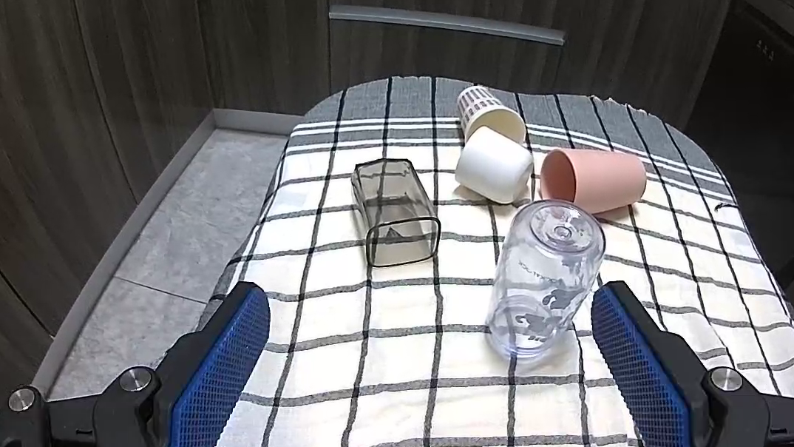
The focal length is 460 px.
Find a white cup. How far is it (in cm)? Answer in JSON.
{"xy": [494, 167], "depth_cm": 44.7}
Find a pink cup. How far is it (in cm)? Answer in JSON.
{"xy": [597, 180], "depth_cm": 43.3}
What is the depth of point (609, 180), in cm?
43.9
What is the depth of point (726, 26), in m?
0.904
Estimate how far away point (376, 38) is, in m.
1.093
